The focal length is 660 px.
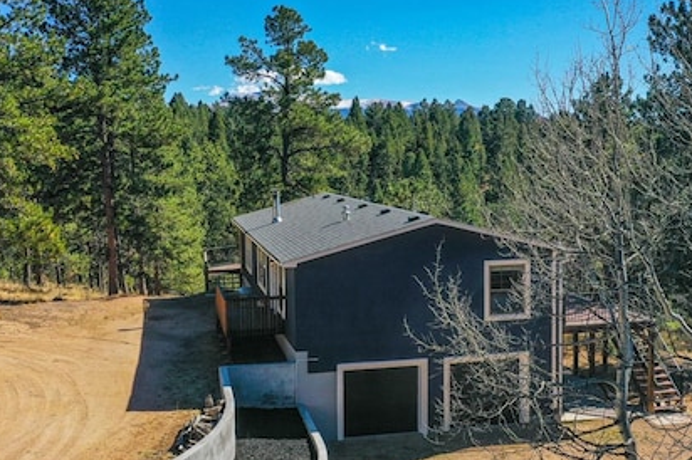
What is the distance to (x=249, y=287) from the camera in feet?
79.2

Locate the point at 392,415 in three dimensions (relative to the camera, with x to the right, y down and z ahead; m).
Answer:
(1.11, 4.44, 15.88)

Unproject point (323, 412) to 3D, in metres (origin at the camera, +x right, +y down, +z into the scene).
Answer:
(-0.52, 4.22, 15.39)

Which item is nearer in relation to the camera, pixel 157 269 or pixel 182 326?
pixel 182 326

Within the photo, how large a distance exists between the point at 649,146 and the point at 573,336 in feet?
42.2

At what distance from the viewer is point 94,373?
16214 mm

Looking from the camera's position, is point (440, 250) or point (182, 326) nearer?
point (440, 250)

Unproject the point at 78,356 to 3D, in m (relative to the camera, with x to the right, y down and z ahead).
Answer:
(-7.06, 3.34, 17.57)

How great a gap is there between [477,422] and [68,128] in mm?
18226

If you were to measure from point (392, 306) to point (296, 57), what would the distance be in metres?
16.4

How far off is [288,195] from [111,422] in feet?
57.8

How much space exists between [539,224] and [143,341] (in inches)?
521

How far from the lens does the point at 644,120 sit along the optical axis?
12955 millimetres

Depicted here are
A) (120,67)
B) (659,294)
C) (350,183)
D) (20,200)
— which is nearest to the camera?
(659,294)

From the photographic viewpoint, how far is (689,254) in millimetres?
18723

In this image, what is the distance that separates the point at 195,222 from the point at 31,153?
18129 millimetres

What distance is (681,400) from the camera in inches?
682

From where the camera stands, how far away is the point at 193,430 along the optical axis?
1220cm

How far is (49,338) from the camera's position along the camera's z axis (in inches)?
760

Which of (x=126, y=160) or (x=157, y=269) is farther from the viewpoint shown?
(x=157, y=269)

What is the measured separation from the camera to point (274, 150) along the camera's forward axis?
96.7ft

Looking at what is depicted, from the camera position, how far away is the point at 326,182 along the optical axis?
3049 centimetres

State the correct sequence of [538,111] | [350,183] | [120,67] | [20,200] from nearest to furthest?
[538,111]
[20,200]
[120,67]
[350,183]
